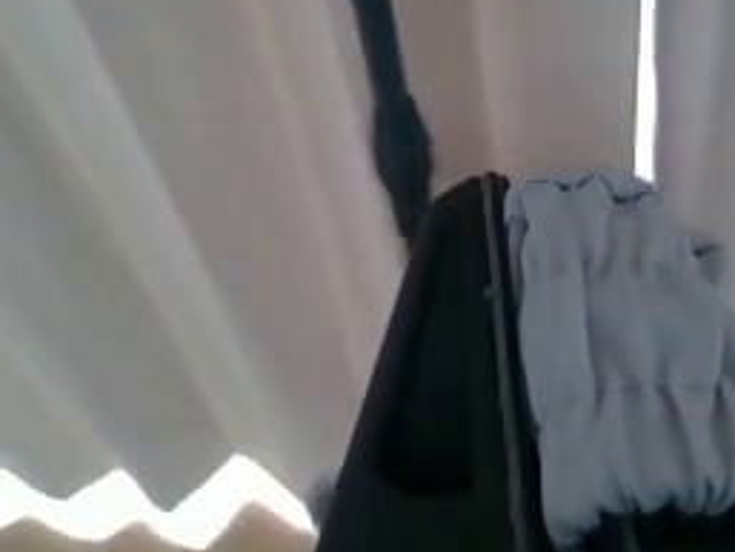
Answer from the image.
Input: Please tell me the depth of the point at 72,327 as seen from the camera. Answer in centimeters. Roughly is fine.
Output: 102 centimeters
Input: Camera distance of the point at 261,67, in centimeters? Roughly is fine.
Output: 75 centimeters
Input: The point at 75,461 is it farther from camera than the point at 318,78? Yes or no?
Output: Yes
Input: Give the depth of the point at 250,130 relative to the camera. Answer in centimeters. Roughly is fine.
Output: 79 centimeters
